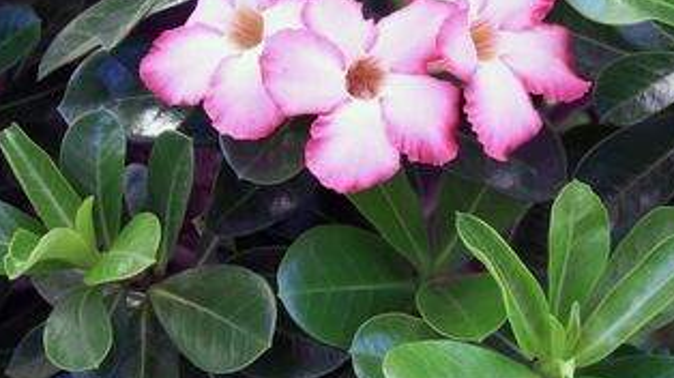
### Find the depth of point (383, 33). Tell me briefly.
Maybe 740 millimetres.

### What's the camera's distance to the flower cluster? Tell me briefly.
Approximately 740 millimetres.

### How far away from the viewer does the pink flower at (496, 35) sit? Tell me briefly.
Maybe 763 millimetres.

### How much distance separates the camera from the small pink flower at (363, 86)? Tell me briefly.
Roughly 741 millimetres from the viewpoint.

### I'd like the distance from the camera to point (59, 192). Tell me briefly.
784 millimetres from the camera.

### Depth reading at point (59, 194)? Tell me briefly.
About 784 millimetres.

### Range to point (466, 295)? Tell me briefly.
Looks like 780 millimetres.

